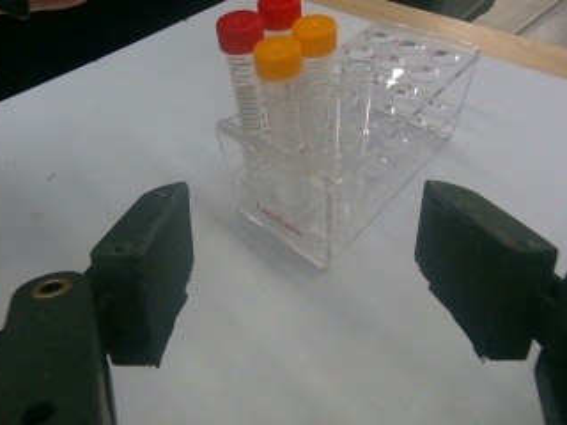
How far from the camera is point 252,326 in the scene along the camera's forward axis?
0.690 ft

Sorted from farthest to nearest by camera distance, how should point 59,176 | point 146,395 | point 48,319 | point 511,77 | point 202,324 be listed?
1. point 511,77
2. point 59,176
3. point 202,324
4. point 146,395
5. point 48,319

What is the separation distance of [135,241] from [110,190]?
0.24 meters

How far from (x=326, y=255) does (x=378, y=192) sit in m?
0.06

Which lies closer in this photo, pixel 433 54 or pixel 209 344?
pixel 209 344

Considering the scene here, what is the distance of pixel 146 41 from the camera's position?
17.65 inches

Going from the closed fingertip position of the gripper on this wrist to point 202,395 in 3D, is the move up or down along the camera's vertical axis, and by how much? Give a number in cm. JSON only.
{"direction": "down", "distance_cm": 8.4}

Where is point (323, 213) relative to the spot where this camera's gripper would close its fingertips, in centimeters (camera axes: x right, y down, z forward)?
(1.3, -0.6, 8.1)

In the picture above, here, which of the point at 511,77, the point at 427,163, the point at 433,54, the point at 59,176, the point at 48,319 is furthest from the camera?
the point at 511,77

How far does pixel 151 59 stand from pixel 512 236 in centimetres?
42.8

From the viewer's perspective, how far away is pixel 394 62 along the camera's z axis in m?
0.25

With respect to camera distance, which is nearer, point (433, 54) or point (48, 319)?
point (48, 319)

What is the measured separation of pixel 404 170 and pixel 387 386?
14.0 cm

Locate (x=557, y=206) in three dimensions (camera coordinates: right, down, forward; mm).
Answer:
(176, -4, 249)

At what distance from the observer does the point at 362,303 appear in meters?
0.21

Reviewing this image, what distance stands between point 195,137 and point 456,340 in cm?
24.2

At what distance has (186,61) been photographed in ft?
1.34

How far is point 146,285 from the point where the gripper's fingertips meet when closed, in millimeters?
53

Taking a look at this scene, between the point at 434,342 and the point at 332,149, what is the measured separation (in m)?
0.11

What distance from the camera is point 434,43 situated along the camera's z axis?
25.5cm

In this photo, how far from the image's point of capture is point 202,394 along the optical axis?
0.621 ft

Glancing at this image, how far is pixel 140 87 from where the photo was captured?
381 millimetres

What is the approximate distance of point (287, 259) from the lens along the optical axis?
237 mm

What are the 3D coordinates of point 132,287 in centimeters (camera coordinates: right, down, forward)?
(-2.8, 1.4, 7.0)

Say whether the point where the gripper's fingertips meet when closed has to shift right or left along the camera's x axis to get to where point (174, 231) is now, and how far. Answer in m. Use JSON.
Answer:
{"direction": "left", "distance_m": 0.032}

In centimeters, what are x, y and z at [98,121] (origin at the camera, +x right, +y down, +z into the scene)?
(-16.9, -8.3, 34.8)
